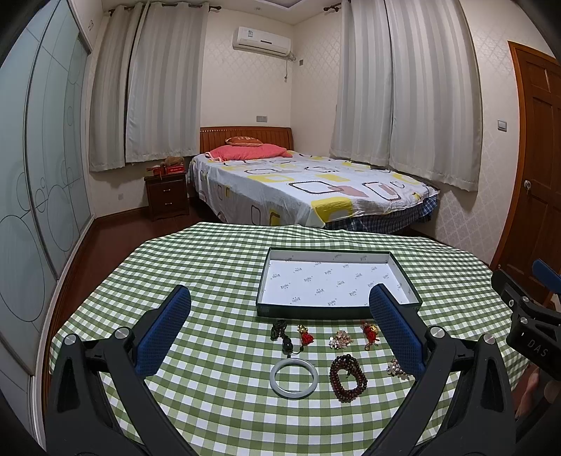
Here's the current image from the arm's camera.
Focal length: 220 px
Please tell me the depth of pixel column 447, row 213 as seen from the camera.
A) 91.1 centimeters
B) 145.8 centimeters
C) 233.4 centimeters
B) 145.8 centimeters
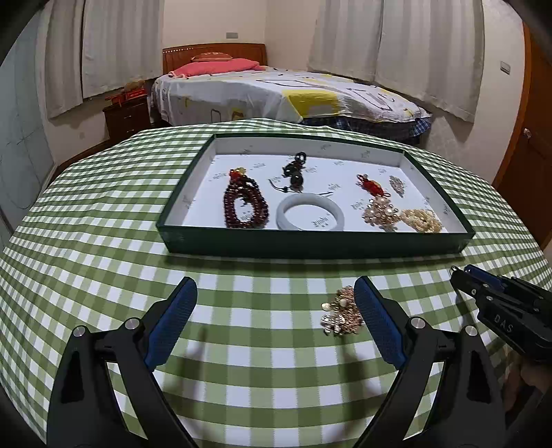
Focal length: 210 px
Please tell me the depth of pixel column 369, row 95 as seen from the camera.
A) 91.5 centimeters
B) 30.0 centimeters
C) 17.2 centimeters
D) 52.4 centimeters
A) 91.5 centimeters
